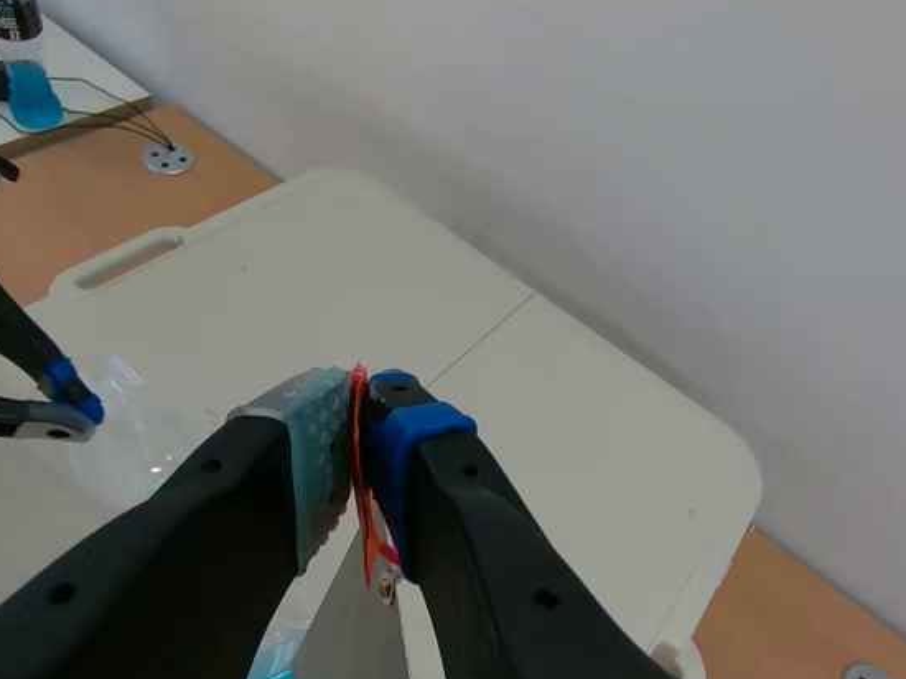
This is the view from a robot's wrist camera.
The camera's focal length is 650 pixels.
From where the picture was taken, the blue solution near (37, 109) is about 94 centimetres away.
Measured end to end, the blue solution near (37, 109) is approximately 9 centimetres.
